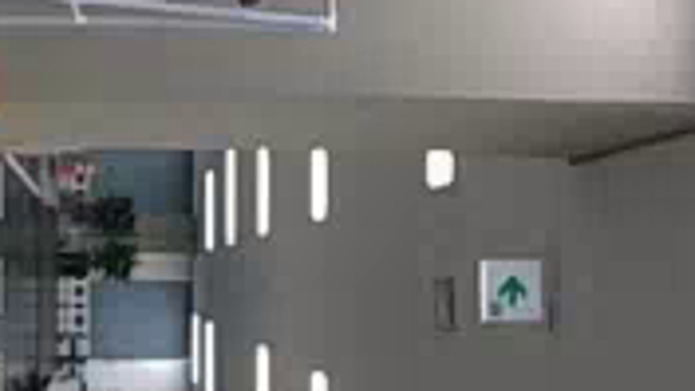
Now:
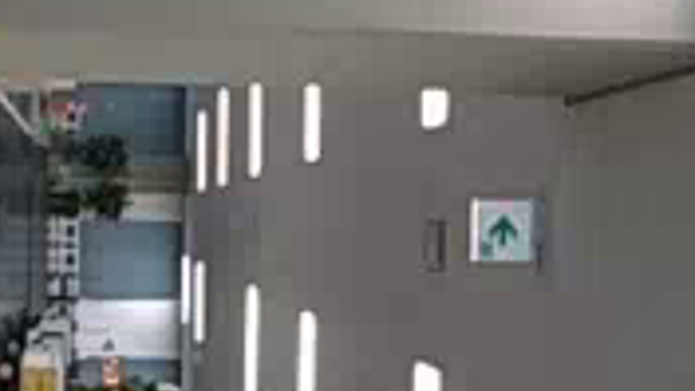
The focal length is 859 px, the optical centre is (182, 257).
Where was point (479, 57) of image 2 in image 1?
[481, 119]
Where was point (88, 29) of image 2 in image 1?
[95, 100]
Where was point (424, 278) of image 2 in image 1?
[435, 337]
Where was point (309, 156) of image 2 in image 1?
[317, 216]
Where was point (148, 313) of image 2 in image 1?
[158, 374]
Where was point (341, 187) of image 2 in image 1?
[349, 248]
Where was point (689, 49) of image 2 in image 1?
[689, 110]
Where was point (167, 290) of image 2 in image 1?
[177, 350]
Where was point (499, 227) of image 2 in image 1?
[508, 287]
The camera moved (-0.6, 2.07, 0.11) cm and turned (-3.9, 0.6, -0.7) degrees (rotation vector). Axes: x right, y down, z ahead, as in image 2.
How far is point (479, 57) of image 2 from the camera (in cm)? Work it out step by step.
Match in image 1: (481, 119)
Lens distortion: small
Corrected for the turn = (481, 119) rotated by (3.9, -0.6, 0.7) degrees = (477, 63)
Parallax in y = 63 - 57 = 6 px, too small to triangulate
Estimated depth ≈ 233.6 cm
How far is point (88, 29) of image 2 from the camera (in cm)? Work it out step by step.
Match in image 1: (95, 100)
Lens distortion: small
Corrected for the turn = (95, 100) rotated by (3.9, -0.6, 0.7) degrees = (87, 37)
Parallax in y = 37 - 29 = 8 px, too small to triangulate
Estimated depth ≈ 204.4 cm
